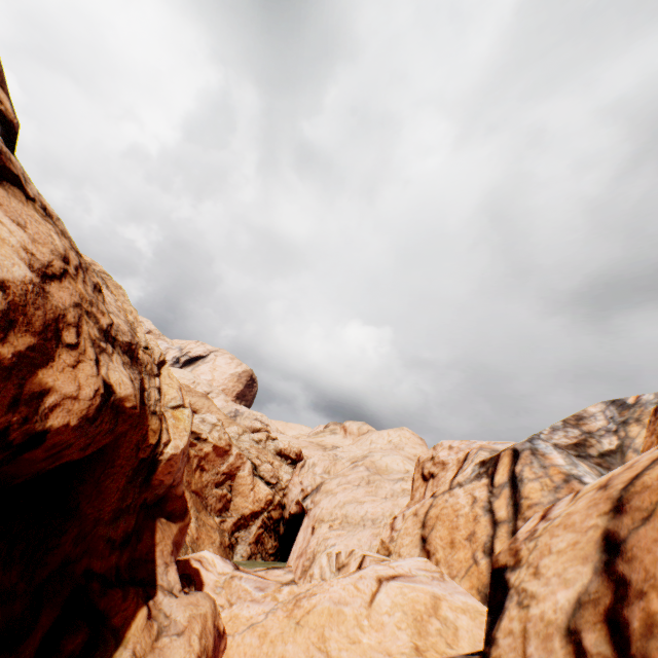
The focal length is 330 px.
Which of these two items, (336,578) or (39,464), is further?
(336,578)

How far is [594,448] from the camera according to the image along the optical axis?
1316cm

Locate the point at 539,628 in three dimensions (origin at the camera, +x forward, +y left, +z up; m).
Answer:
(5.00, -3.20, -4.56)

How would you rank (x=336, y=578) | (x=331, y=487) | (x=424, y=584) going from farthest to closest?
(x=331, y=487) > (x=336, y=578) > (x=424, y=584)

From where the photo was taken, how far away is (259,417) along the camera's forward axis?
251 feet

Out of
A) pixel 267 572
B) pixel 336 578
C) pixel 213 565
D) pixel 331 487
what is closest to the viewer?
pixel 336 578

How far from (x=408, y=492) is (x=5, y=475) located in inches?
901

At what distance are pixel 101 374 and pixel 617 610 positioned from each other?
31.0 feet

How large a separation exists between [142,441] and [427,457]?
18.6 m

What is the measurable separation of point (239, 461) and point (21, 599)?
23703 mm

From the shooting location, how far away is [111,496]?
29.7ft

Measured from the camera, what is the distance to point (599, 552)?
498cm

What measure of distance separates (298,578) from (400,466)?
1121cm

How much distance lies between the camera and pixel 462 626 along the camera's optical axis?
10375 millimetres

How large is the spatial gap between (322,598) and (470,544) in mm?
6155

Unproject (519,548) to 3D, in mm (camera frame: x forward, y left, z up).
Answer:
(6895, -3997, -4600)

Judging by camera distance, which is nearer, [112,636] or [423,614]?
[112,636]

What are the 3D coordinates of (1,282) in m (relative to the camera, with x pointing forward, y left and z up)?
(4.85, 4.83, 0.69)

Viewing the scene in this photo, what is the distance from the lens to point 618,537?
4.88 m

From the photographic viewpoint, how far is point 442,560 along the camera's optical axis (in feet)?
45.6

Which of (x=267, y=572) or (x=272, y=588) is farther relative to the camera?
(x=267, y=572)

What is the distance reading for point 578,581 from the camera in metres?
4.96

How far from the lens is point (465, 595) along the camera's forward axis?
1175cm
